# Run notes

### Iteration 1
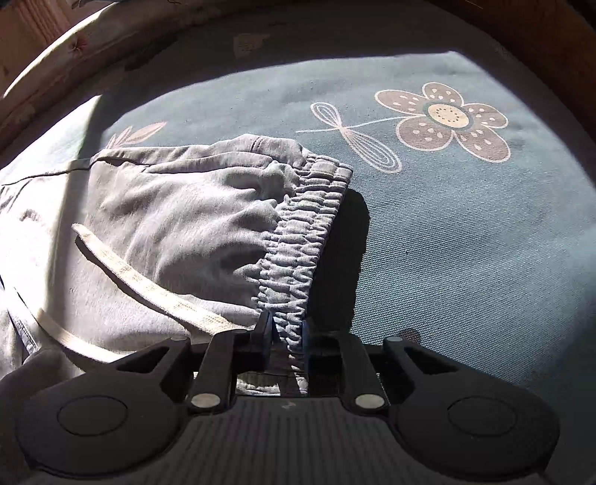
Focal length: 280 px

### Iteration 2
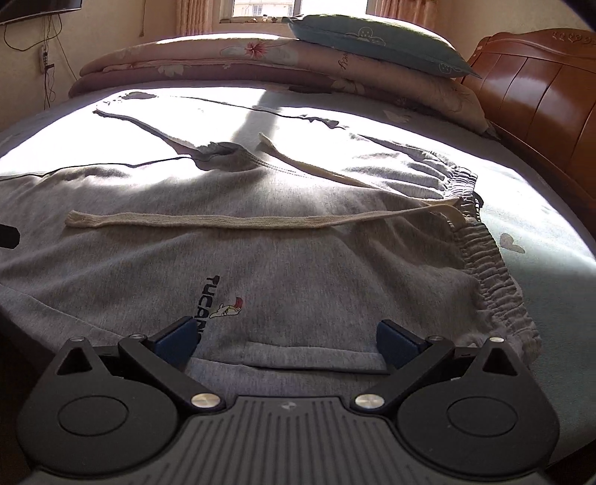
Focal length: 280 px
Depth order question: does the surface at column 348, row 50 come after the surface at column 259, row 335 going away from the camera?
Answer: Yes
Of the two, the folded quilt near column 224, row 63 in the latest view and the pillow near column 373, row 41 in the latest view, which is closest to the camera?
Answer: The nearer to the camera, of the folded quilt near column 224, row 63 in the latest view and the pillow near column 373, row 41 in the latest view, is the pillow.
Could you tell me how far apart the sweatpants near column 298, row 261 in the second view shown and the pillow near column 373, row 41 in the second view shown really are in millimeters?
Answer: The segment joining the sweatpants near column 298, row 261 in the second view shown and the pillow near column 373, row 41 in the second view shown has a length of 928 millimeters.
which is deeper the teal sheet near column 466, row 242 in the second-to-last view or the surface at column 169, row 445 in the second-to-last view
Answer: Of the teal sheet near column 466, row 242 in the second-to-last view and the surface at column 169, row 445 in the second-to-last view, the more distant from the viewpoint is the teal sheet near column 466, row 242 in the second-to-last view.
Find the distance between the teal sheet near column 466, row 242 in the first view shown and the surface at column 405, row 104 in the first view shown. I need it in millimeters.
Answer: The estimated distance from the surface at column 405, row 104 in the first view shown to the teal sheet near column 466, row 242 in the first view shown is 171 millimeters.
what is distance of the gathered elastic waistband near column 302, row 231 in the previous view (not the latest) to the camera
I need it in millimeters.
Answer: From the lens, the gathered elastic waistband near column 302, row 231 in the previous view (not the latest) is about 158 millimeters away.
